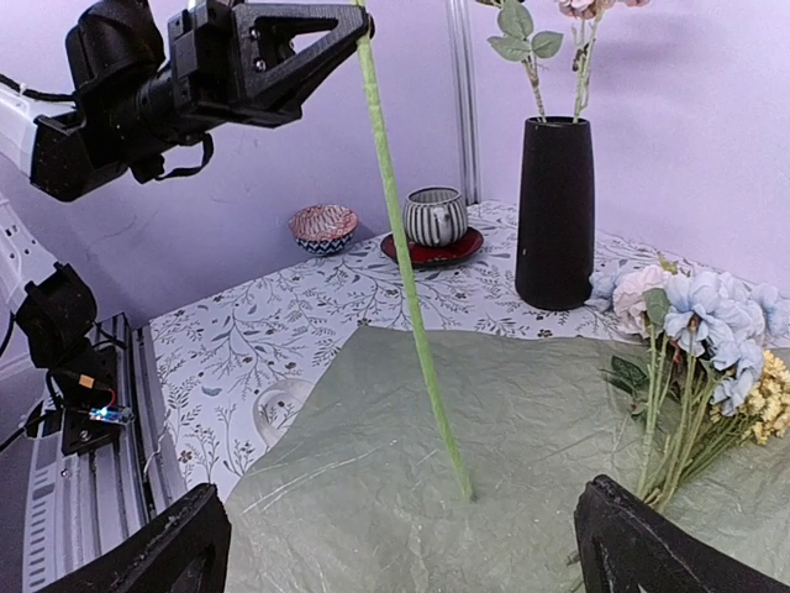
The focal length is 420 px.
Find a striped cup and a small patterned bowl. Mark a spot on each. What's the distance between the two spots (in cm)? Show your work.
Striped cup: pixel (435, 213), depth ~ 59.4 cm
Small patterned bowl: pixel (322, 229), depth ~ 67.4 cm
Gap in the image plane ~ 17.6 cm
Depth gap = 67.4 - 59.4 = 8.0 cm
Distance = sqrt(gap in the image plane**2 + depth gap**2) = sqrt(17.6**2 + 8.0**2) = 19.3 cm
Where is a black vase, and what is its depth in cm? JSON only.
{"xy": [556, 253], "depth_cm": 43.1}
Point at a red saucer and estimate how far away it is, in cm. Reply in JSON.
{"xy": [462, 250], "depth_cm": 61.8}
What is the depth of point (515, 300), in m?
0.501
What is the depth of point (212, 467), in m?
0.311
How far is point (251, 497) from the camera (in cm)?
25.7
